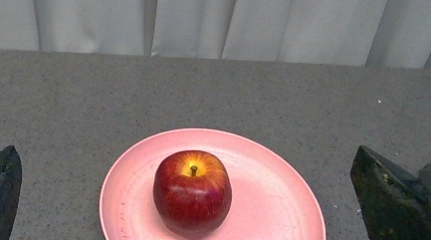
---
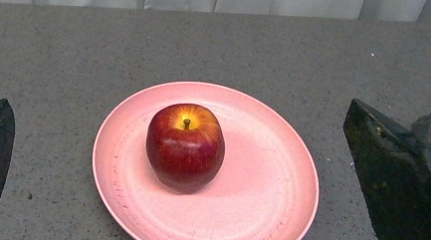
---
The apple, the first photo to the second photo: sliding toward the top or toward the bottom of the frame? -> Toward the top.
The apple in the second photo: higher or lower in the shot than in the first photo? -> Higher.
